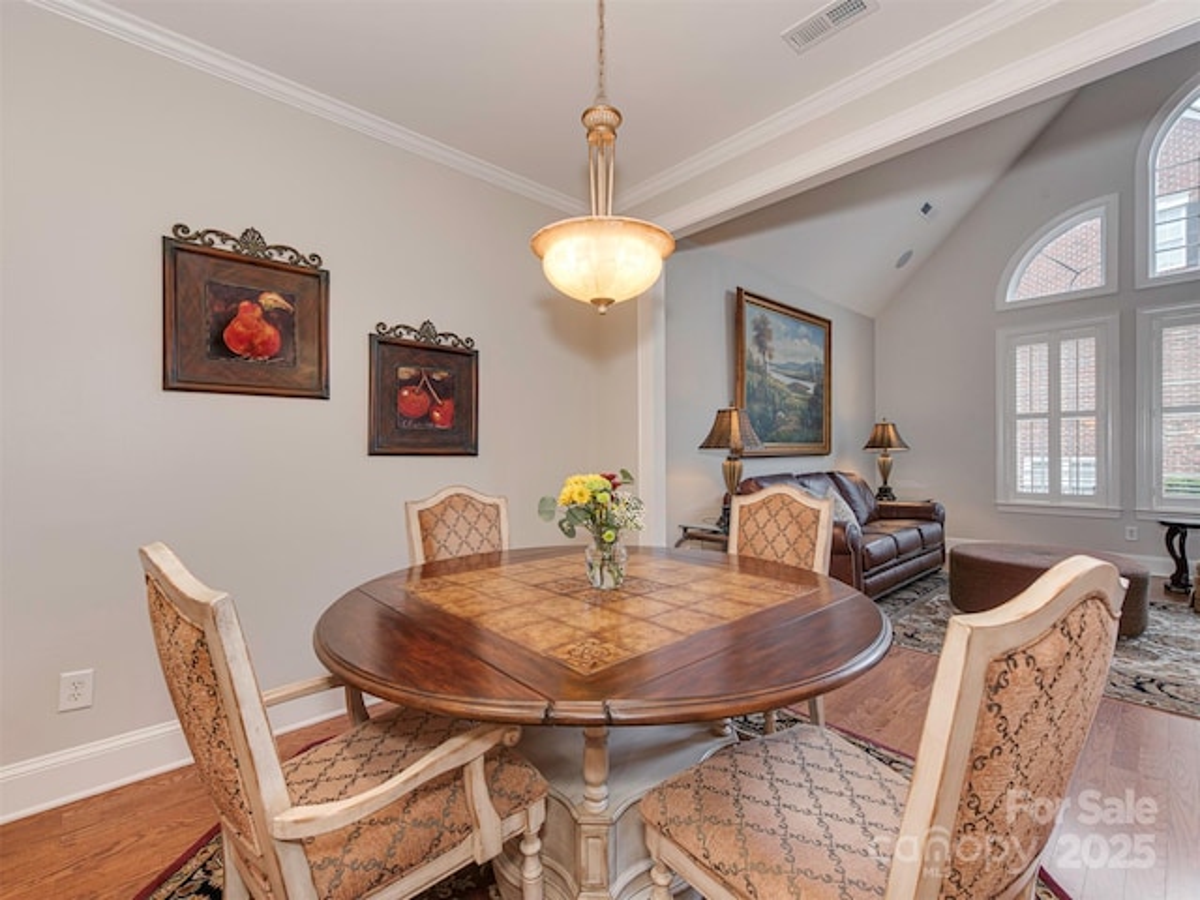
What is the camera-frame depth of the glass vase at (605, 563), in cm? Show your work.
Edges: (605, 543), (605, 589)
True size across the line of sight ≈ 13.7 cm
Apparent size = 589 − 543 = 46 px
Focal length ≈ 550 px
Distance from the camera = focal length × true size ÷ apparent size = 550 × 13.7 ÷ 46 = 163.8 cm
